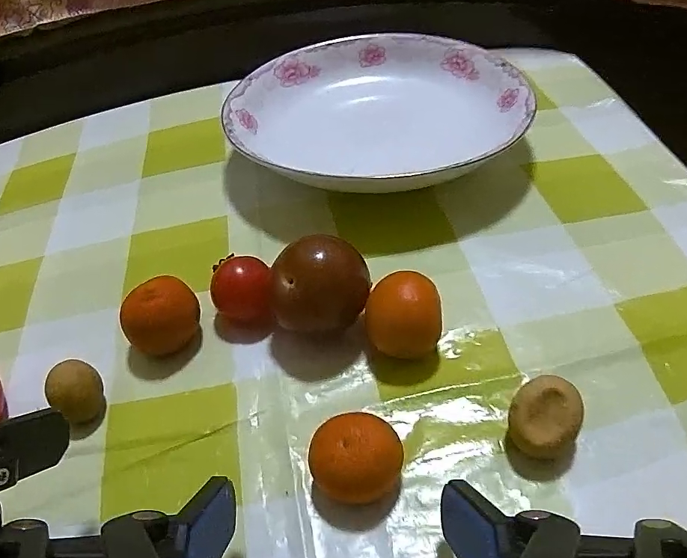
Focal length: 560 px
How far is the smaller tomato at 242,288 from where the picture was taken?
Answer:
It's roughly 0.232 m from the lens.
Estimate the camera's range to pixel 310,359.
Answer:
About 0.225 m from the camera.
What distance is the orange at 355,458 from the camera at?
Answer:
Maybe 0.168 m.
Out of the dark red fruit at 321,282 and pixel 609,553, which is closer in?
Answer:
Pixel 609,553.
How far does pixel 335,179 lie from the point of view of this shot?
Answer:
Approximately 0.262 m.
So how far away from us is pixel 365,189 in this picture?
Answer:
That's 0.274 m.
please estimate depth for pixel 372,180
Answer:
About 0.258 m from the camera.
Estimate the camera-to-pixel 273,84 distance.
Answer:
Roughly 0.360 m.
